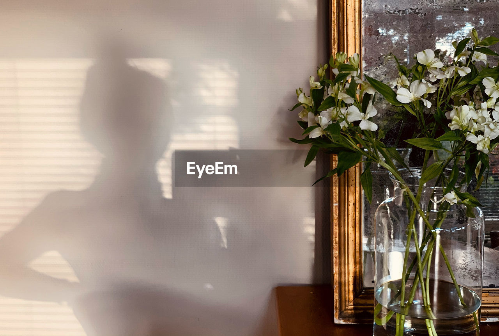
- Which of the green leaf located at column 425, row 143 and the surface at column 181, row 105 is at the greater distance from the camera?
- the surface at column 181, row 105
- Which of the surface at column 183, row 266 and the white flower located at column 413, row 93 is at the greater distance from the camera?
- the surface at column 183, row 266
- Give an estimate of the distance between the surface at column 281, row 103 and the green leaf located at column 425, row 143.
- roughly 36.9 cm
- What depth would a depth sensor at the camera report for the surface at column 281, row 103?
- roughly 104.7 cm
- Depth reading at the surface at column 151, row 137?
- roughly 106.0 cm
